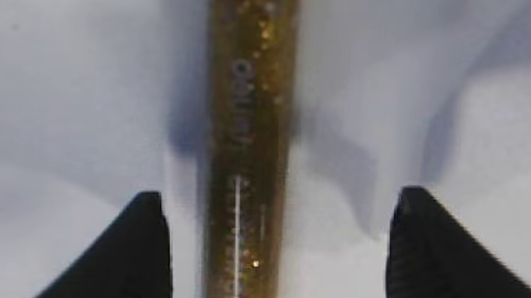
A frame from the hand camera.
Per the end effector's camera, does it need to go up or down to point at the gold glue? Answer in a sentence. In my own camera frame, to point at the gold glue I have to go up.
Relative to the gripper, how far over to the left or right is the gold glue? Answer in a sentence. The TCP must translate sideways to align with the gold glue, by 0.4 centimeters to the left.
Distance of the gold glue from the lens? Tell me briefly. The gold glue sits 11.1 centimeters from the camera.
